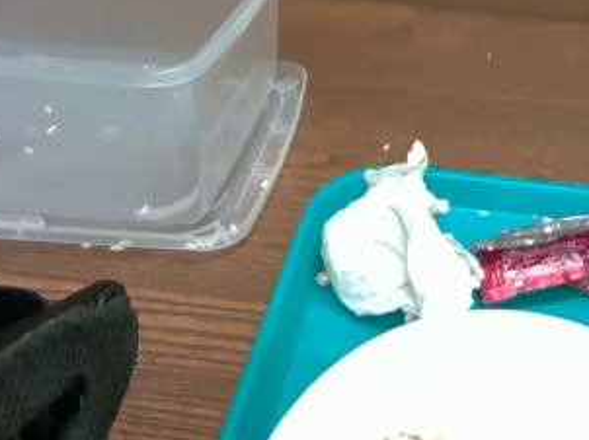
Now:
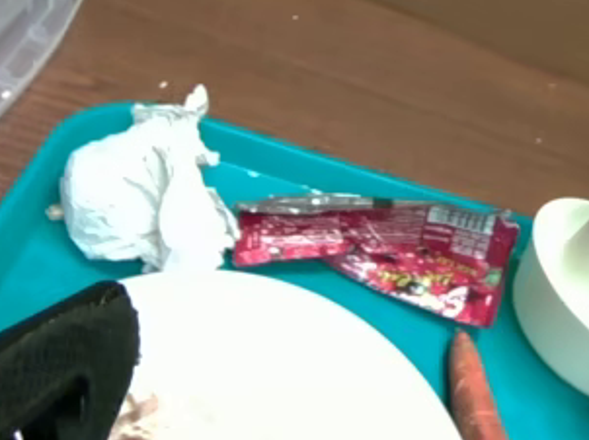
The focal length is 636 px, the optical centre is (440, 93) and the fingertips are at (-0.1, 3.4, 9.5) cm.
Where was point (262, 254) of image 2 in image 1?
[508, 289]
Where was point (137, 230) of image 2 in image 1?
[392, 284]
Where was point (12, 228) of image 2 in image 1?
[293, 298]
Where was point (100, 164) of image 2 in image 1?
[349, 230]
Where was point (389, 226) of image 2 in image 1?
out of view
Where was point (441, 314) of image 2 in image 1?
out of view
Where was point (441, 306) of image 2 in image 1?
out of view
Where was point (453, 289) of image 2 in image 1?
out of view
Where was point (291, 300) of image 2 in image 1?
[543, 331]
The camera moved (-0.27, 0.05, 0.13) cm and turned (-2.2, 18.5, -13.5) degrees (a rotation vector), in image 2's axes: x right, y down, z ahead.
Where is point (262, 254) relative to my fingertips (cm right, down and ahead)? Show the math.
Same point in image 1: (508, 289)
Lens distortion: small
With the camera's turn undone = (508, 289) rotated by (2.2, -18.5, 13.5) degrees = (256, 254)
Disparity in x = 256 - 262 = -6 px, too small to triangulate
Depth ≈ 29.1 cm
Right of the camera = (x - centre x) × depth / focal length = (262 - 440) × 29.1 / 636 = -8.1 cm
Down from the camera = (y - centre y) × depth / focal length = (254 - 93) × 29.1 / 636 = 7.4 cm
From the fingertips = (right, down, depth) - fingertips = (-8.1, 7.4, 29.1) - (-0.1, 3.4, 9.5) = (-8.0, 4.0, 19.6) cm
If I closed now, would that point be between the fingertips? no
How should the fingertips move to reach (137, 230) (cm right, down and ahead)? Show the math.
Same point in image 1: (392, 284)
Lens distortion: small
With the camera's turn undone = (392, 284) rotated by (2.2, -18.5, 13.5) degrees = (130, 231)
Disparity in x = 130 - 137 = -7 px, too small to triangulate
Depth ≈ 26.0 cm
Right of the camera ≈ -12.5 cm
Down from the camera ≈ 5.7 cm
From the fingertips = (right, down, depth) - fingertips = (-12.5, 5.7, 26.0) - (-0.1, 3.4, 9.5) = (-12.4, 2.3, 16.5) cm
If I closed now, would that point be between the fingertips? no
